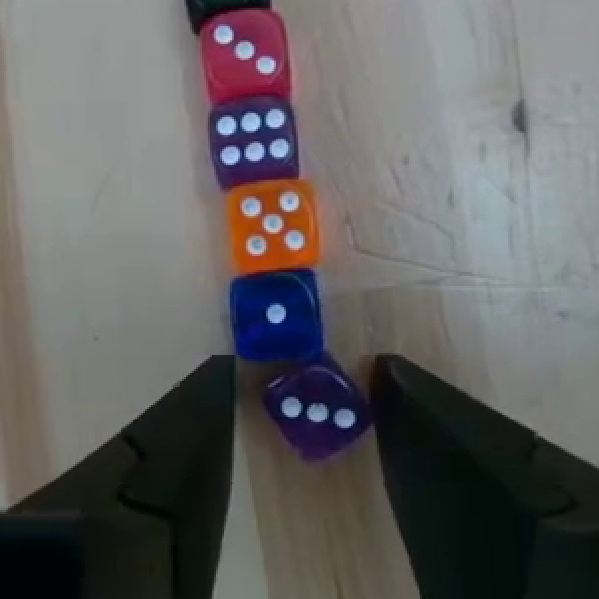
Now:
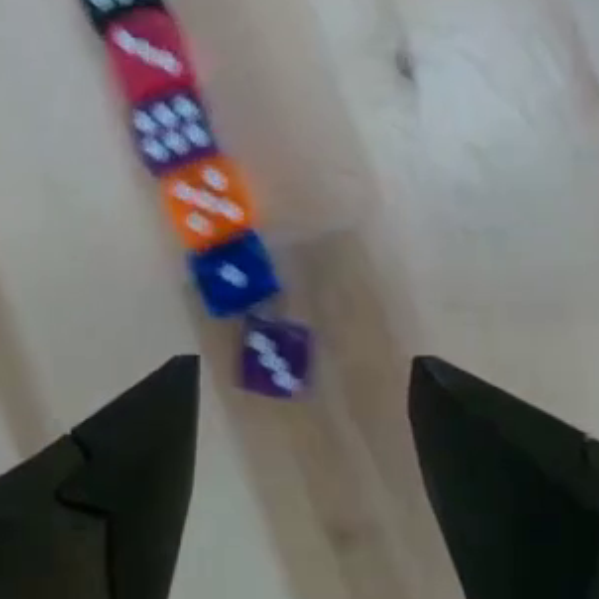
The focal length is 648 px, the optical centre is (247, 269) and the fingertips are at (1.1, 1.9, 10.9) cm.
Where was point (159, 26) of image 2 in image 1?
[262, 26]
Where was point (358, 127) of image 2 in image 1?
[455, 176]
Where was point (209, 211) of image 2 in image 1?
[273, 236]
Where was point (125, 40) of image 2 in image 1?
[224, 35]
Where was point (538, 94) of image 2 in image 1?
out of view
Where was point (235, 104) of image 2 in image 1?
[322, 128]
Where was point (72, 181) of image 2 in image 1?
[128, 183]
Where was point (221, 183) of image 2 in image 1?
[293, 208]
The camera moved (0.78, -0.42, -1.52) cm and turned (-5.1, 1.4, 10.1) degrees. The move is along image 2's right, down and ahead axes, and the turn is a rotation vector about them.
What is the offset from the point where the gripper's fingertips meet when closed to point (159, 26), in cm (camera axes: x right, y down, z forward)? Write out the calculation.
Match in image 1: (262, 26)
Lens distortion: small
Corrected for the turn = (262, 26) rotated by (5.1, -1.4, -10.1) degrees = (197, -39)
Disparity in y = -39 - 26 = -65 px
Pixels from centre = -39 - 269 = -308 px
Depth = (focal length * move down - pixels from centre * move ahead) / disparity = (648 * (-0.42) - (-308) * (-1.52)) / (-65) = (-272.16 - 468.16) / (-65) = -740.32 / (-65) = 11.4 cm
Right of the camera = (x - centre x) * depth / focal length = (159 - 247) * 11.4 / 648 = -1.5 cm
Down from the camera = (y - centre y) * depth / focal length = (26 - 269) * 11.4 / 648 = -4.3 cm
Offset = (right, down, depth) - fingertips = (-1.5, -4.3, 11.4) - (1.1, 1.9, 10.9) = (-2.6, -6.2, 0.5) cm
Would closing now pinch that exact spot? no
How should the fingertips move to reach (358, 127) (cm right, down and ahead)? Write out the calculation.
Match in image 1: (455, 176)
Lens distortion: small
Corrected for the turn = (455, 176) rotated by (5.1, -1.4, -10.1) degrees = (417, 83)
Disparity in x = 417 - 358 = 59 px
Pixels from centre = 417 - 247 = 170 px
Depth = (focal length * move right - pixels from centre * move ahead) / disparity = (648 * 0.78 - 170 * (-1.52)) / 59 = (505.44 - (-258.4)) / 59 = 763.84 / 59 = 12.9 cm
Right of the camera = (x - centre x) * depth / focal length = (358 - 247) * 12.9 / 648 = 2.2 cm
Down from the camera = (y - centre y) * depth / focal length = (127 - 269) * 12.9 / 648 = -2.8 cm
Offset = (right, down, depth) - fingertips = (2.2, -2.8, 12.9) - (1.1, 1.9, 10.9) = (1.1, -4.7, 2.0) cm
Would closing now pinch that exact spot? no
